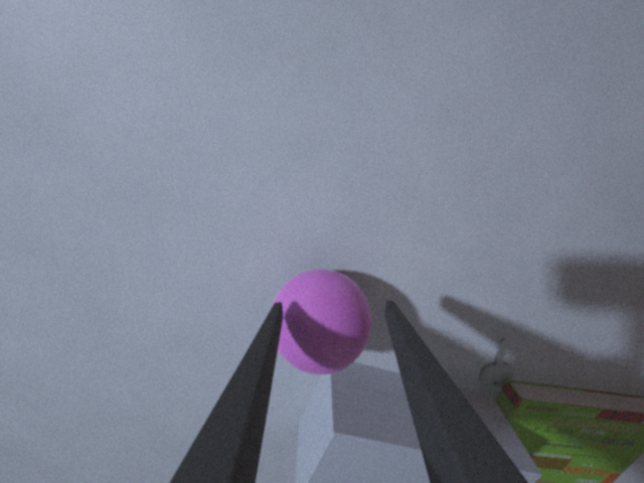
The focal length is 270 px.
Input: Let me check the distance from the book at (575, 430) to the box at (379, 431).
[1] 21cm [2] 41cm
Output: [1]
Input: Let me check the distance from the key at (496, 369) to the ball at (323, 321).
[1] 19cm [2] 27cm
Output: [1]
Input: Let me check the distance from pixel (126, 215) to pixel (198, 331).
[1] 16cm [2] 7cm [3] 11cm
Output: [3]
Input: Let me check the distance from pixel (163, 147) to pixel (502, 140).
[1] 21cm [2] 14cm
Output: [1]
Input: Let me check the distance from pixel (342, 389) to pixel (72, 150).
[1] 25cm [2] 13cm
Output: [1]
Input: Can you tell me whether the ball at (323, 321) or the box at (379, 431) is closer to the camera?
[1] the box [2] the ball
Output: [2]
